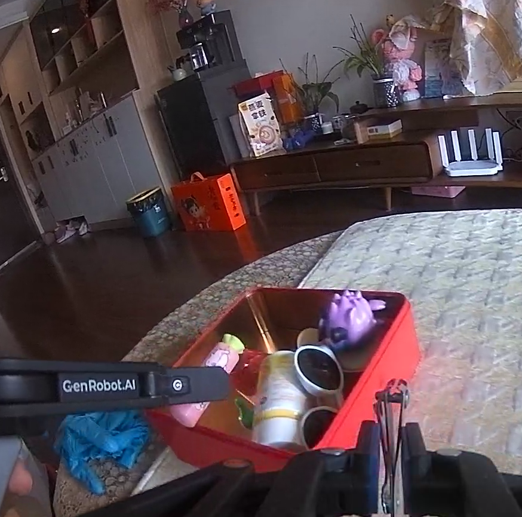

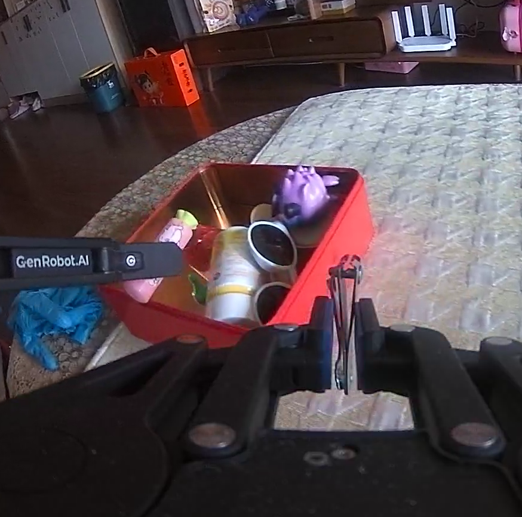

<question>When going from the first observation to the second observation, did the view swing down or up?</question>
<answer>down</answer>
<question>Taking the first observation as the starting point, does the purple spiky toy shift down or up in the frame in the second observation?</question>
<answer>up</answer>
